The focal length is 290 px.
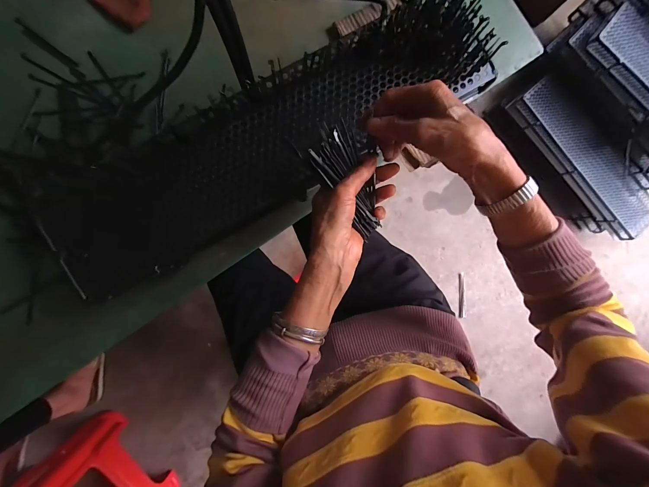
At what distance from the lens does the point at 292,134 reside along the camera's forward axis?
0.370 metres

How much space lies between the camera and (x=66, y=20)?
410 mm

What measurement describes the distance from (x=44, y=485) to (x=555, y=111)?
183.8 cm

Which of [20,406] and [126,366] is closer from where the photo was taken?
[20,406]

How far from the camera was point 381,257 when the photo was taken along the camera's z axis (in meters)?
0.494

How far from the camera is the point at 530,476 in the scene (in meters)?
0.193

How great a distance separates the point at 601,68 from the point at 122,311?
129.5 cm

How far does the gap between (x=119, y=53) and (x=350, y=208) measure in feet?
1.394

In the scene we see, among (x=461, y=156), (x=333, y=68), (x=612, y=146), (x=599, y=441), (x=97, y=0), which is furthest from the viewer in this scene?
(x=612, y=146)

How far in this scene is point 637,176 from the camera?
970 millimetres

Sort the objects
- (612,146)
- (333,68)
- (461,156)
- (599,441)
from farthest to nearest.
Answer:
(612,146), (333,68), (461,156), (599,441)

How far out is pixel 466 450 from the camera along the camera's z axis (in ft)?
0.702

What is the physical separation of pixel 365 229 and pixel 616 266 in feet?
4.551

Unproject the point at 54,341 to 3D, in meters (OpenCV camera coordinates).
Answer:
(-0.408, 0.147, 0.433)

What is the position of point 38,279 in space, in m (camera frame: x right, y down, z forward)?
(-0.407, 0.051, 0.409)

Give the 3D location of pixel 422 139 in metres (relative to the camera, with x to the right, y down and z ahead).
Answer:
(0.096, -0.102, 0.281)

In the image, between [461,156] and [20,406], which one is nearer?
[461,156]

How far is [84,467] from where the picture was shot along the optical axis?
0.811 meters

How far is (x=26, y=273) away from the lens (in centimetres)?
41.3

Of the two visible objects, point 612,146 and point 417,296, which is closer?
point 417,296

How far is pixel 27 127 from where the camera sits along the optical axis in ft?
1.310

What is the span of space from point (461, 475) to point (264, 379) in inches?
7.14

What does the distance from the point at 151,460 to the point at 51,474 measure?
0.294m
